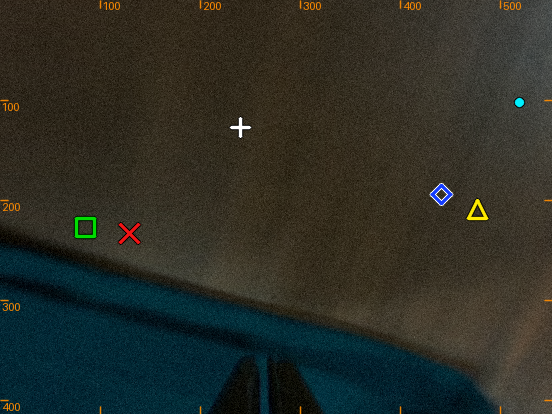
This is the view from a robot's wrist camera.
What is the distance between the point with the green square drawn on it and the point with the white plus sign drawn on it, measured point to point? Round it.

2 in

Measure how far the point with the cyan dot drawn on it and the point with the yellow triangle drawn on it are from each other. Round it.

1 in

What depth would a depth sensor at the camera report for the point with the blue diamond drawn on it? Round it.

4 in

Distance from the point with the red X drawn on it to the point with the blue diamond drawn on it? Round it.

3 in

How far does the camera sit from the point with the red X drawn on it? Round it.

4 in

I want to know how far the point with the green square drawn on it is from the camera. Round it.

4 in

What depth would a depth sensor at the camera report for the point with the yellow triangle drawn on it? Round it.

4 in

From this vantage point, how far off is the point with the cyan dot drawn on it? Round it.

4 in

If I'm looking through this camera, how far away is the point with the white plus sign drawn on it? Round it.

4 in

